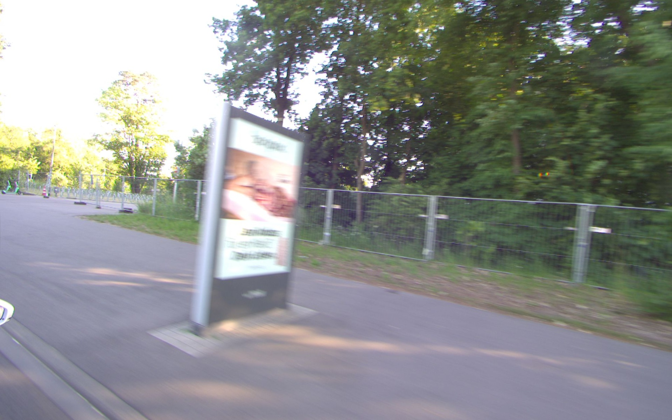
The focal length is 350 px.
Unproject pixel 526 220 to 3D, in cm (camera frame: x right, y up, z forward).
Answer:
(529, -4, 966)

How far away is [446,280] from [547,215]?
4187mm

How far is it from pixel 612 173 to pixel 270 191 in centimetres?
884

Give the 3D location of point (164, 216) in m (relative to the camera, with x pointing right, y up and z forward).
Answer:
(-8.32, 0.13, 16.57)

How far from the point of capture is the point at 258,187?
4085mm

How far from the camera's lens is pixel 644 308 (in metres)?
5.61

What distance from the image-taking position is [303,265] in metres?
8.22

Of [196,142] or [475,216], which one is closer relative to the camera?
[475,216]

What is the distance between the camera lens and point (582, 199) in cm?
871

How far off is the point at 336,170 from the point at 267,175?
13.4 meters

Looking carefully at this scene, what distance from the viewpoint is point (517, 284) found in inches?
300

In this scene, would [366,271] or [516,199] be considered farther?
[516,199]

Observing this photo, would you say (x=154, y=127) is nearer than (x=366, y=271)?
No

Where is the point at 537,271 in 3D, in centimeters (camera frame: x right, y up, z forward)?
(516, -130, 892)

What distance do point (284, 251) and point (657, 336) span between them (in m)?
5.50

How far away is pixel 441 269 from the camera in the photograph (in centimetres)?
893

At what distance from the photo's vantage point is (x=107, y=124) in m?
56.9

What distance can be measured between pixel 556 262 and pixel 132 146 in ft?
228

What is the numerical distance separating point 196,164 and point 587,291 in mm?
15847

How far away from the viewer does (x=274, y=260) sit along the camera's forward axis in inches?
176

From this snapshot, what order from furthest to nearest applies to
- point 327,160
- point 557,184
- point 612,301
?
point 327,160 > point 557,184 > point 612,301

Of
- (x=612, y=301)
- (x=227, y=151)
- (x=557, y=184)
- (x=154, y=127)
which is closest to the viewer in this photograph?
(x=227, y=151)

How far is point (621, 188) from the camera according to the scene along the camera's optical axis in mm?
9370
